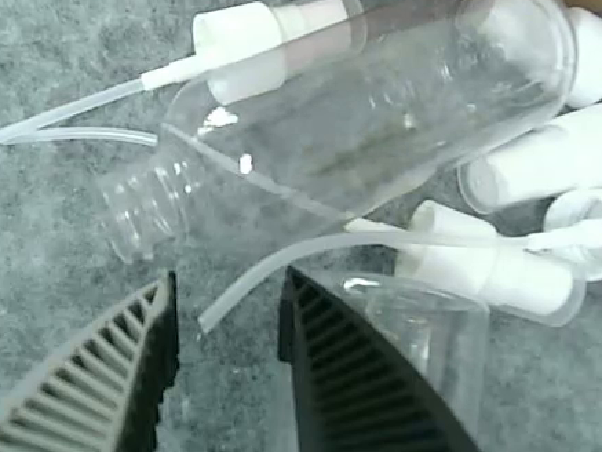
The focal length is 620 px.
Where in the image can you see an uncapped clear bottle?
(357, 124)

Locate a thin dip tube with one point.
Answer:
[262, 266]

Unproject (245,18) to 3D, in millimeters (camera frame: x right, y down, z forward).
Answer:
(-15, -54, 163)

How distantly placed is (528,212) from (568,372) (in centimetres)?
4.6

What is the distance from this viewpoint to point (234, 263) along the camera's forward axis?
17.1 centimetres

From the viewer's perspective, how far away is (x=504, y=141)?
0.560 feet

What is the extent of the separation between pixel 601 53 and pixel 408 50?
0.053m

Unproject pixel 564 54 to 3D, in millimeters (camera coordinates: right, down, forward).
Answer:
(68, -45, 170)

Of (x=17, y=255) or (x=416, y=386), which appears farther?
(x=17, y=255)

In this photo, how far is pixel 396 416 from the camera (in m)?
0.097

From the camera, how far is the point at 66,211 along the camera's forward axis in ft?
0.533

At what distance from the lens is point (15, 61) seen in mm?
167

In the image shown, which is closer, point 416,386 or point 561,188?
point 416,386

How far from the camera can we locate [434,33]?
0.555 ft

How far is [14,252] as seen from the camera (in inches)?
6.23

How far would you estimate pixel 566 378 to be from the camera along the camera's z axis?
179 millimetres

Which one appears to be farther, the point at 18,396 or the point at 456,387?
the point at 456,387

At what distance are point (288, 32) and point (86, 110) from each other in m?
0.059

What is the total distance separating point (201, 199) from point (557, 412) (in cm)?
11.3
